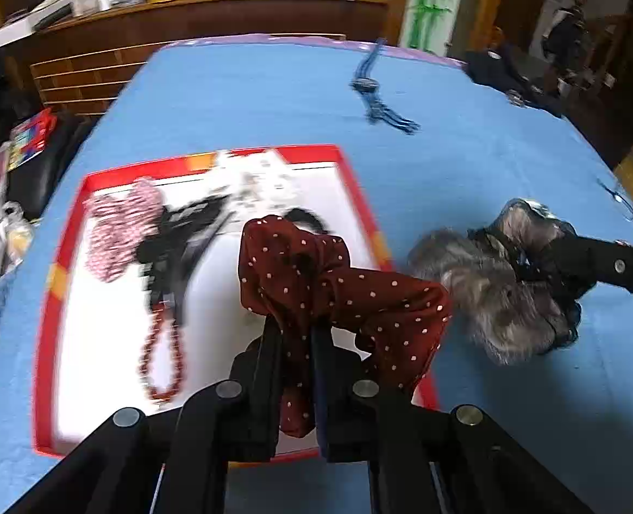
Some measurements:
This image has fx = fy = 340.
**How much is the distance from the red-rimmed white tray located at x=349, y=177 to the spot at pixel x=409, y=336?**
219 mm

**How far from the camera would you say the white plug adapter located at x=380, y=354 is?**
not in this picture

